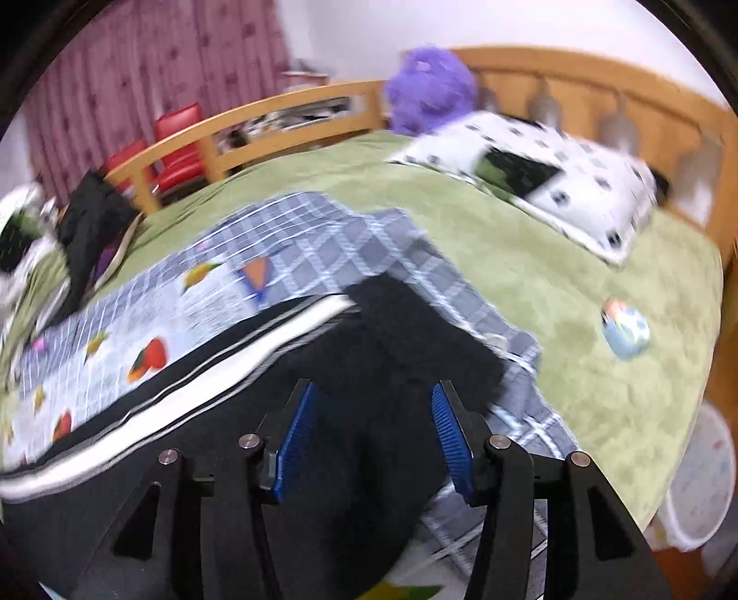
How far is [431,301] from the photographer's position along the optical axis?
28.7 centimetres

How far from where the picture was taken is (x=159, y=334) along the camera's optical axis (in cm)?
31.4

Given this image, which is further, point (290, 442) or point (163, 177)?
point (163, 177)

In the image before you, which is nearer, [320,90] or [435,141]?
[435,141]

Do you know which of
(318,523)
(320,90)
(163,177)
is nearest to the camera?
(318,523)

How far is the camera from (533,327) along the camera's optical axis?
0.256 metres

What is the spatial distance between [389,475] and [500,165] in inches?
22.62

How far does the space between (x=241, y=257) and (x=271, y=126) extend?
139.5cm

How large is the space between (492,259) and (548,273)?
0.259 ft

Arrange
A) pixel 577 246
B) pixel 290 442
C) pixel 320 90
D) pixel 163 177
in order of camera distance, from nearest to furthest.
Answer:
pixel 290 442 < pixel 577 246 < pixel 320 90 < pixel 163 177

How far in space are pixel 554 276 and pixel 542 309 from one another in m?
0.071

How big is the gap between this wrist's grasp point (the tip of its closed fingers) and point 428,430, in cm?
5.9

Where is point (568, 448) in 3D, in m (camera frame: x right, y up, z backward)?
(0.149, -0.103, -0.162)

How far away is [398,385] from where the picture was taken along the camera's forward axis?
18.3cm

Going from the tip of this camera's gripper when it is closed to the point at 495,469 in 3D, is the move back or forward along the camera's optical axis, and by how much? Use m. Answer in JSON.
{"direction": "back", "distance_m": 0.062}

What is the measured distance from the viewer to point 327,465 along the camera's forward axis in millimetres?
157

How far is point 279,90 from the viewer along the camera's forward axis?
1.665 meters

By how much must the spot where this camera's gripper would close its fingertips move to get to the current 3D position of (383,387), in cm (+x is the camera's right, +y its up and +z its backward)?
(0.6, -1.1, -5.5)

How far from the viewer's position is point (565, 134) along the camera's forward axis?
1.817 feet

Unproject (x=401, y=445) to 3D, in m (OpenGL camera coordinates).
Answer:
(0.017, -0.080, -0.161)

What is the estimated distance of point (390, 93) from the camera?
0.824 metres

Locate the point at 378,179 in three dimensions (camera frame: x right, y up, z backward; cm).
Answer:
(1.1, 32.1, -62.3)

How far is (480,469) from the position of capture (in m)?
0.067

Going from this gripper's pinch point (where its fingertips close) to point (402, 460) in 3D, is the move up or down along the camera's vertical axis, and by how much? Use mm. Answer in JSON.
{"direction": "down", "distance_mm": 52}

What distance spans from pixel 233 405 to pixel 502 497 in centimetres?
22.2

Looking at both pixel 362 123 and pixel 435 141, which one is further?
pixel 362 123

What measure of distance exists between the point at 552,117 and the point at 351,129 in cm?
74.1
